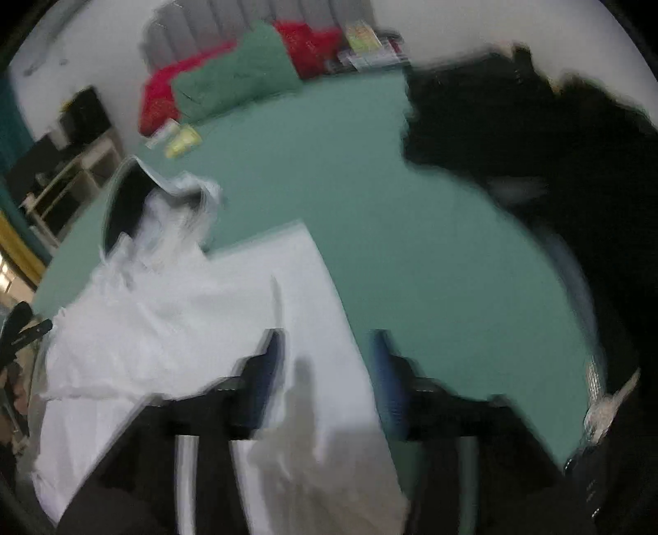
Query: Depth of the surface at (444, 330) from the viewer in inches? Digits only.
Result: 6.0
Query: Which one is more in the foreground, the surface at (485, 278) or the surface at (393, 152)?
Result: surface at (485, 278)
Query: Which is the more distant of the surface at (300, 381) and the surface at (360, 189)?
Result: surface at (360, 189)
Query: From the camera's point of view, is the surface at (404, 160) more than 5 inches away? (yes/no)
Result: yes
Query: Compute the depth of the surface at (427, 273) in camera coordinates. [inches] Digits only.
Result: 7.1
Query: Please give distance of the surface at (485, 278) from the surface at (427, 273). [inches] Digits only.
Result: 1.9
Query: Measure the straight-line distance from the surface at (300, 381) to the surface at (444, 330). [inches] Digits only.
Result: 3.9
